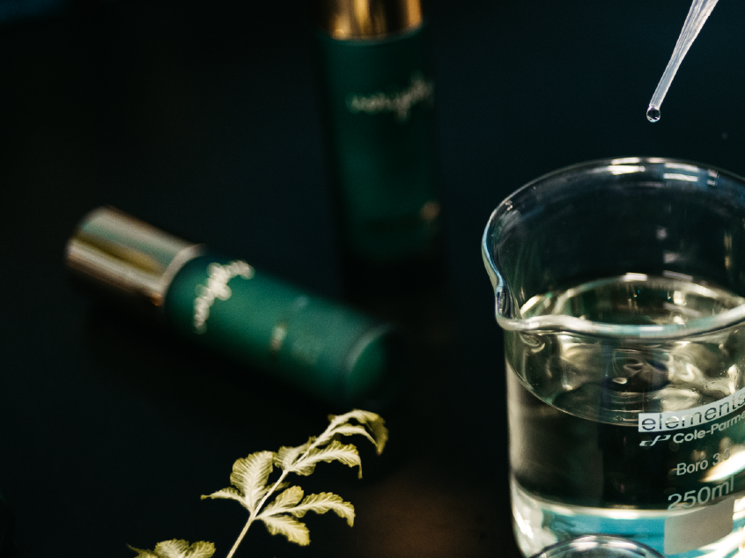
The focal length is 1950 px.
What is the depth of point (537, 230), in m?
0.480
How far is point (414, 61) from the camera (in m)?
0.548
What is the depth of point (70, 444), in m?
0.527
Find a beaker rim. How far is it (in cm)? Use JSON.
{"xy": [619, 328], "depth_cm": 41.5}
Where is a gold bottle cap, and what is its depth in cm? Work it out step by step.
Pixel: (126, 257)
Opposite edges: (70, 238), (175, 272)
Apparent span = sqrt((175 - 70)**2 + (272 - 238)**2) = 110 px
Physical span ~ 3.2 cm
Distance = focal length * physical span / apparent span = 1950 * 3.2 / 110 = 56.7 cm
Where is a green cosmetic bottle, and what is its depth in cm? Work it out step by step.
Pixel: (237, 312)
Opposite edges: (72, 238), (396, 381)
Apparent span = sqrt((396 - 72)**2 + (381 - 238)**2) = 354 px
Physical span ~ 9.8 cm
Distance = focal length * physical span / apparent span = 1950 * 9.8 / 354 = 54.0 cm
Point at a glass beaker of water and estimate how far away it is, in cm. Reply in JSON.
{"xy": [642, 357], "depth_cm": 45.6}
